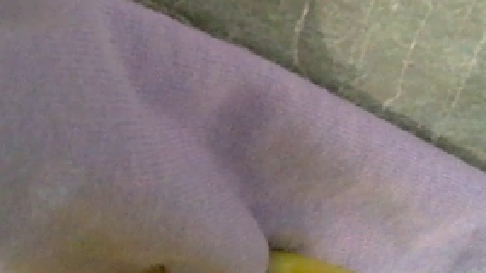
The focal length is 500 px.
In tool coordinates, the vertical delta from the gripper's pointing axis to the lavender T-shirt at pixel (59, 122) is 40 millimetres up.
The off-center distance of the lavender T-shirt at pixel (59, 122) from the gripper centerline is 20 millimetres to the left.
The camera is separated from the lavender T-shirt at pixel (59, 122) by 64 millimetres.
